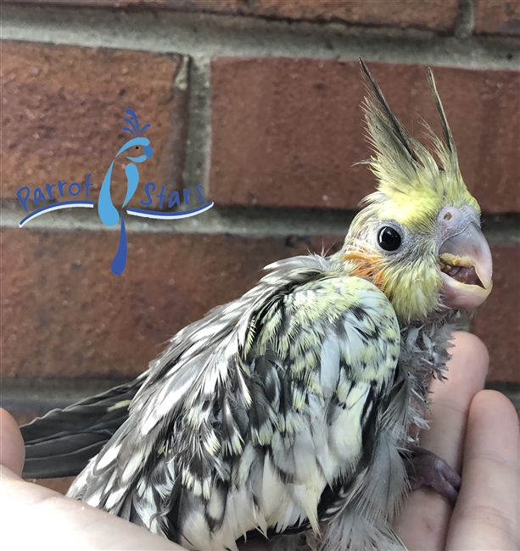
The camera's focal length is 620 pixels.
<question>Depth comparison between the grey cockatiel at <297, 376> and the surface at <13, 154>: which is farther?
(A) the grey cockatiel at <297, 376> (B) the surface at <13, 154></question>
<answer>(B)</answer>
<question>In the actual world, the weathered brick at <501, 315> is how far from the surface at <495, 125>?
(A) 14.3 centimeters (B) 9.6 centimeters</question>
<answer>(B)</answer>
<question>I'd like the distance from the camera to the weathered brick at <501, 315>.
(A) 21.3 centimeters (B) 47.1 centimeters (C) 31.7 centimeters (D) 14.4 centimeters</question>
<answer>(C)</answer>
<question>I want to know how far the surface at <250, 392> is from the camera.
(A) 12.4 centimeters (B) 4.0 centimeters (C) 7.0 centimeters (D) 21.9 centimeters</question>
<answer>(D)</answer>
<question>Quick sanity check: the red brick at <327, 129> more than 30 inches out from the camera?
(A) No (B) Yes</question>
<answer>(A)</answer>
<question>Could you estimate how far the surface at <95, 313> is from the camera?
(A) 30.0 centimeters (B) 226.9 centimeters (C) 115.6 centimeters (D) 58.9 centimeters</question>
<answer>(A)</answer>
